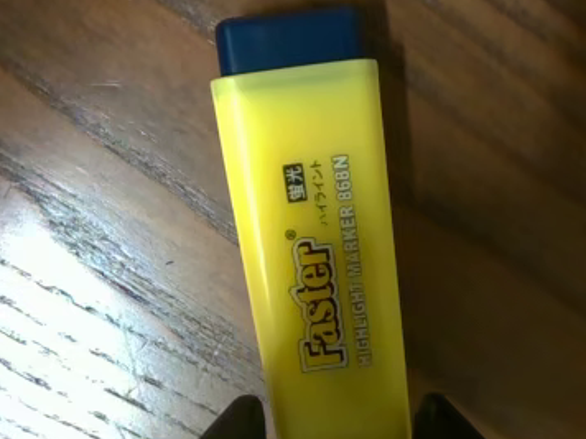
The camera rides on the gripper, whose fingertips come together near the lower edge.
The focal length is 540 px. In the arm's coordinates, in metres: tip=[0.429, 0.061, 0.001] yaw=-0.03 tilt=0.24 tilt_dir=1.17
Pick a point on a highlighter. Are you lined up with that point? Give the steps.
Highlighter: at (297, 86)
Going straight down, the gripper lands at: (333, 436)
Error right in the image ≈ -0.006 m
Error up in the image ≈ 0.060 m
Image right, in the arm's axes = (cos(yaw), sin(yaw)) = (cos(-0.03), sin(-0.03)) = (1.000, -0.030)
Image up, in the arm's axes = (-sin(yaw), cos(yaw)) = (0.030, 1.000)
Move = error right × image right + error up × image up = -0.006 × (1.000, -0.030) + 0.060 × (0.030, 1.000) = (-0.004, 0.060) m
Target = tip + move = (0.429, 0.061) + (-0.004, 0.060) = (0.425, 0.121) m
Distance to move = √((-0.004)² + 0.060²) = 0.060 m
Lined up (within 0.02 m)? 0.060 ≥ 0.02, so no
